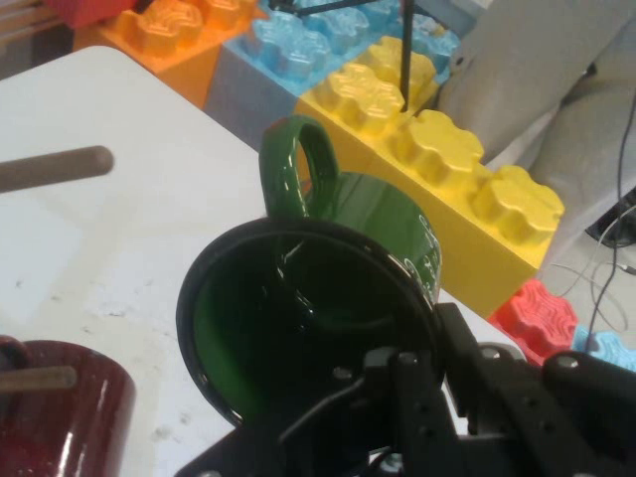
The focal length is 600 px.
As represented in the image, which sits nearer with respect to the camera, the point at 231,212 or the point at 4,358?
the point at 4,358

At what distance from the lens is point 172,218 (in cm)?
56.7

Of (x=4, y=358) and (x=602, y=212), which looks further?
(x=602, y=212)

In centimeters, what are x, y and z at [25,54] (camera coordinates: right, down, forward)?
(-41.0, -25.7, 84.8)

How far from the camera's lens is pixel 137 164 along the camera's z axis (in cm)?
59.4

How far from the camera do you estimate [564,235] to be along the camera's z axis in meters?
1.03

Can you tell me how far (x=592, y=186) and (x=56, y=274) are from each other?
31.06 inches

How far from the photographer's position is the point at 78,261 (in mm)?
501

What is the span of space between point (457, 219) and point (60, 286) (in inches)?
23.73

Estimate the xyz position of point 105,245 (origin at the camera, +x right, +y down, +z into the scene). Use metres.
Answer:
(-0.183, 0.007, 0.520)

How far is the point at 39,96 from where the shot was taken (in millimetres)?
602

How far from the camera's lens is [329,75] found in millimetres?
955

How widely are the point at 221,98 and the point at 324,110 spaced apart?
187 millimetres

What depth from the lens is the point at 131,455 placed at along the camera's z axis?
420 millimetres

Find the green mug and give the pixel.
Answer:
(328,298)

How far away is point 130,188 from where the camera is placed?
0.57 m

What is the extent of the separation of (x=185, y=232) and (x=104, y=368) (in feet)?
0.78

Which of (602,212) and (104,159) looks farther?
(602,212)
